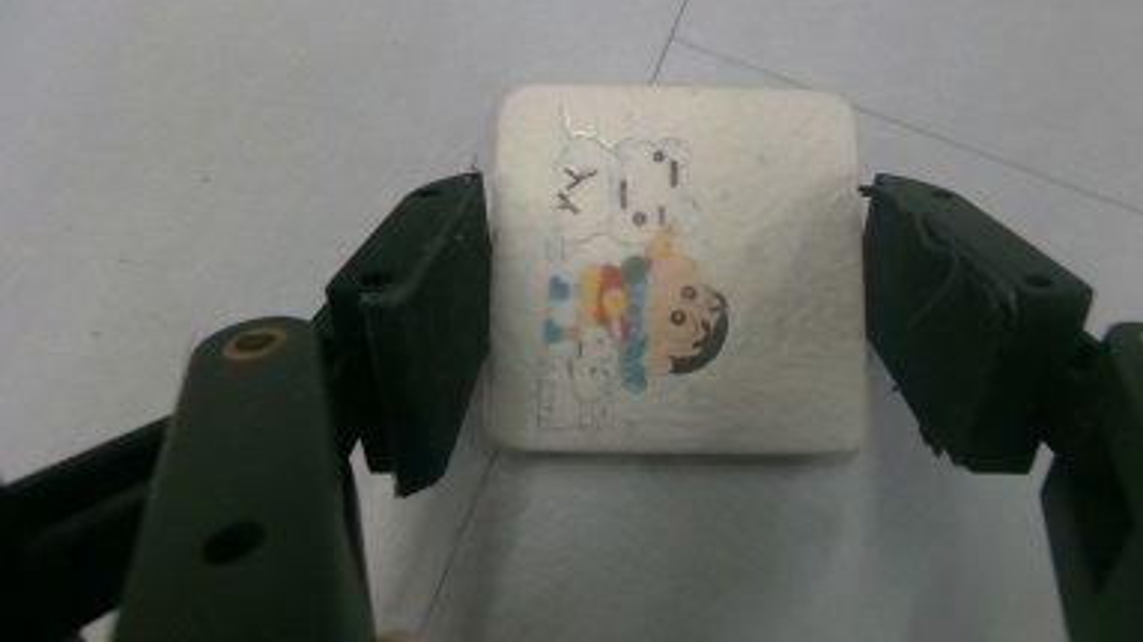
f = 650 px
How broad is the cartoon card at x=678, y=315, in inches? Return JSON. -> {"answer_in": 2.0}
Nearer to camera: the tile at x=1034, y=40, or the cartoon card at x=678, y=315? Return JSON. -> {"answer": "cartoon card"}
